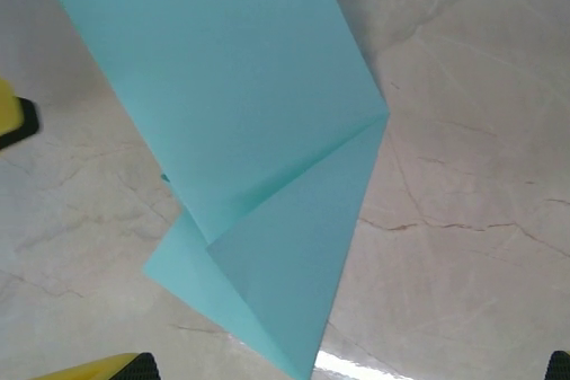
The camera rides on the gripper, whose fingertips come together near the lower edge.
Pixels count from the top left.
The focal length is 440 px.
Question: What movement along the gripper's own three axes takes its tips to the paper plane at (249,129)? No need to be exact. Reply in plain English.
Answer: Seen from the gripper's frame, the fingertips reach the paper plane at (249,129) by moving 4 cm left, 2 cm up and 11 cm forward.

